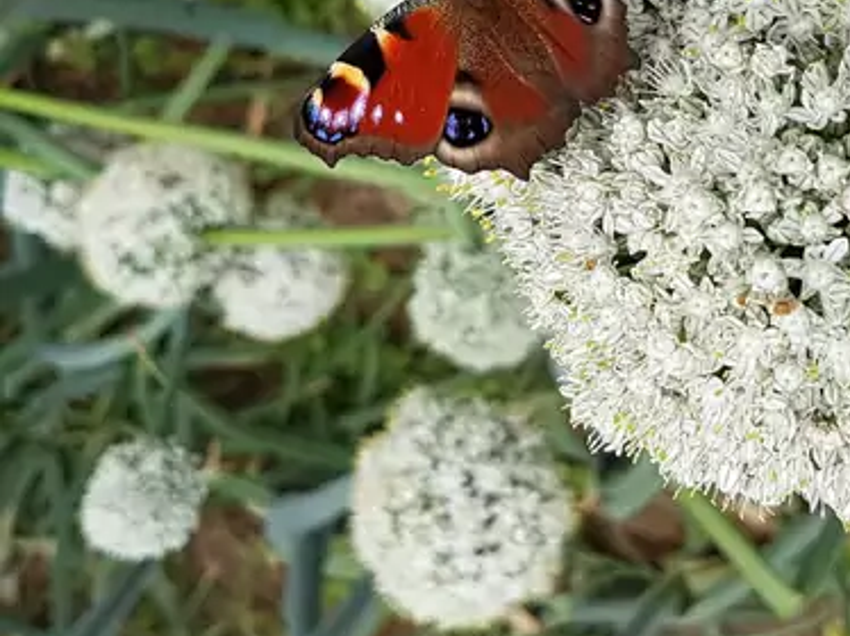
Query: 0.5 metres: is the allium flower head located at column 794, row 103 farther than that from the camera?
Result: nope
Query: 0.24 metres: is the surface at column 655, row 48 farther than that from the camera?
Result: yep
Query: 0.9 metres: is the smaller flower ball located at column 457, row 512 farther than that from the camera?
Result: nope
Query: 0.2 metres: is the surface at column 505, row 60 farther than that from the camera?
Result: yep
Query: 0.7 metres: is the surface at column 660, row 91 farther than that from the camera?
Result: nope
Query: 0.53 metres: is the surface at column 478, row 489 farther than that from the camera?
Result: nope
